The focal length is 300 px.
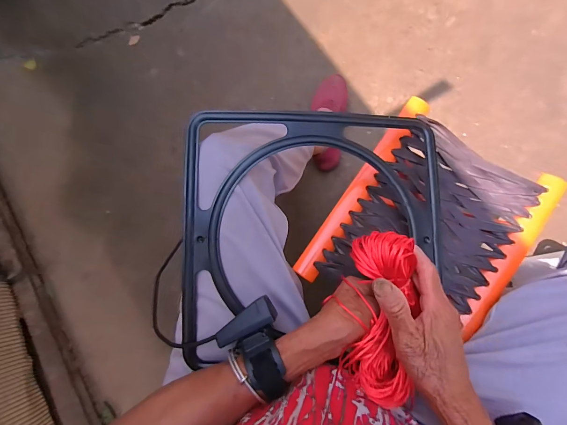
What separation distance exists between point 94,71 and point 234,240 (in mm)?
763

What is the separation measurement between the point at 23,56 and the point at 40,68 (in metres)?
0.055

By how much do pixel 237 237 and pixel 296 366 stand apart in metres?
0.161

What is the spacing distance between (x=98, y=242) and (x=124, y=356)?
30.7cm

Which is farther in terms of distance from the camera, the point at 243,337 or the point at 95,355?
the point at 95,355

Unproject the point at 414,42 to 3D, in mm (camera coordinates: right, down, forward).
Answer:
(364, -472, 821)

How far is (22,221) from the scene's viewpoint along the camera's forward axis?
852 millimetres

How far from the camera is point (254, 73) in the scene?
2.685ft

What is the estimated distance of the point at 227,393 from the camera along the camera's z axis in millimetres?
284

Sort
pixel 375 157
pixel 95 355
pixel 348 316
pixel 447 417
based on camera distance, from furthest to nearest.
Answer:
pixel 95 355
pixel 375 157
pixel 348 316
pixel 447 417

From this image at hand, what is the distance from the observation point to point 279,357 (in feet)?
0.990

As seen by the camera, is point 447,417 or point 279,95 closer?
point 447,417

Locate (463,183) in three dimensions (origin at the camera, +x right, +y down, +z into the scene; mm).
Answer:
(269, -44, 443)

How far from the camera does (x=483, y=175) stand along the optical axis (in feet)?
1.460

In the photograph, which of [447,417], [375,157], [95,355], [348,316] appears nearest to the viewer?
[447,417]

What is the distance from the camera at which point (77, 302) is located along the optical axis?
79.4 cm

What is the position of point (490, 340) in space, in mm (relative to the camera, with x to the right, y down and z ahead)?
(241, 149, 346)

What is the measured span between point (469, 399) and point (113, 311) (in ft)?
2.620

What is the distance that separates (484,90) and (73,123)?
111.8 centimetres

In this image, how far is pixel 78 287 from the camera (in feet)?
2.639

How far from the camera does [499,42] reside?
81.2cm

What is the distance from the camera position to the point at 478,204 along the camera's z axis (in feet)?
1.417

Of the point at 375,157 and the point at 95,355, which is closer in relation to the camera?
the point at 375,157
